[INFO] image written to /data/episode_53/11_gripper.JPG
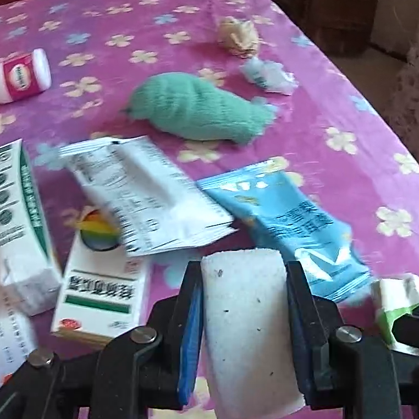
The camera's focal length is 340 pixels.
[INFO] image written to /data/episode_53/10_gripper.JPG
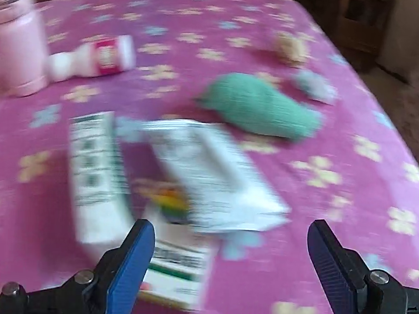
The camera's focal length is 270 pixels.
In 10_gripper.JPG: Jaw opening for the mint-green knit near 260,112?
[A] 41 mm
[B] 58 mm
B

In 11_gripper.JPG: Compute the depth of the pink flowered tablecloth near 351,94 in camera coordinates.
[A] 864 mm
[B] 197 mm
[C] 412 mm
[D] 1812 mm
C

